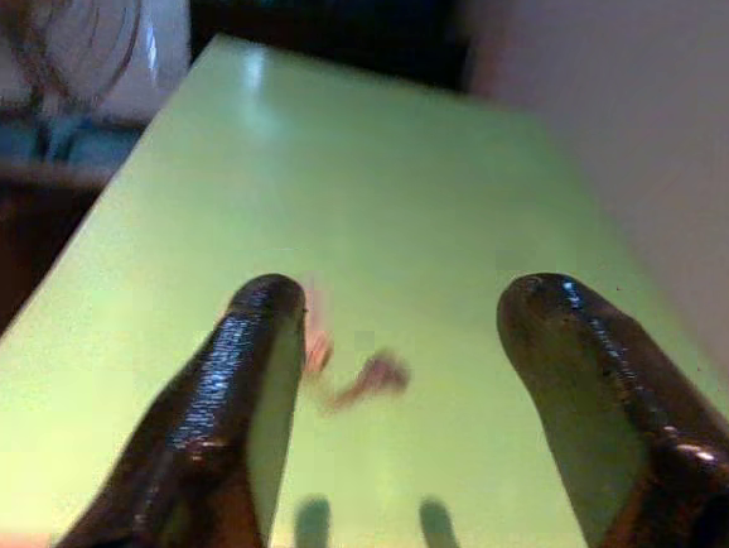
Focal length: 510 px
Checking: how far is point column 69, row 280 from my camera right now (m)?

0.290

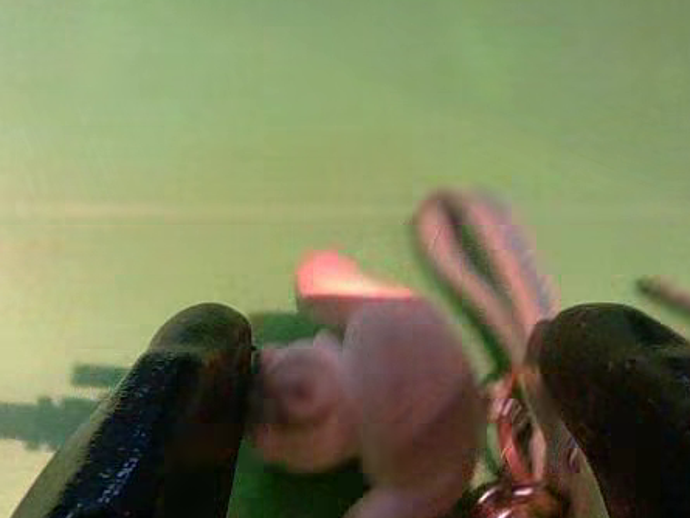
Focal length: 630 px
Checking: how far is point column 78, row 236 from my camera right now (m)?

0.120

